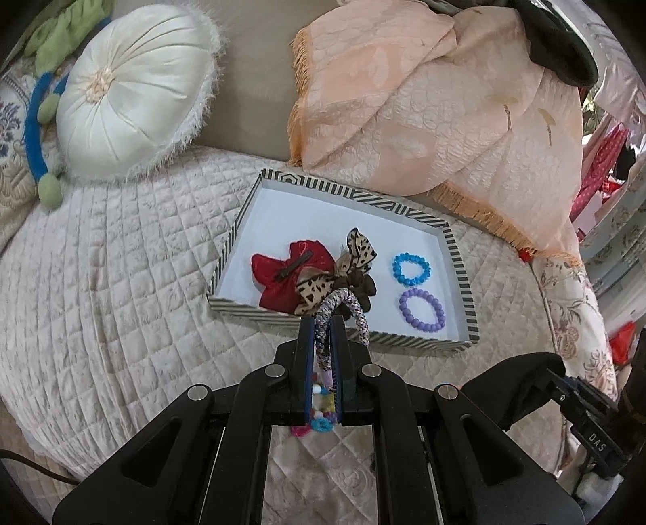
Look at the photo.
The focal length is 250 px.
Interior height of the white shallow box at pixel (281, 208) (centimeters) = 3.2
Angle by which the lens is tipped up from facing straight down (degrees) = 40
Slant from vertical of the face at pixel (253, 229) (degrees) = 87
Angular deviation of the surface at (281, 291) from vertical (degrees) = 84
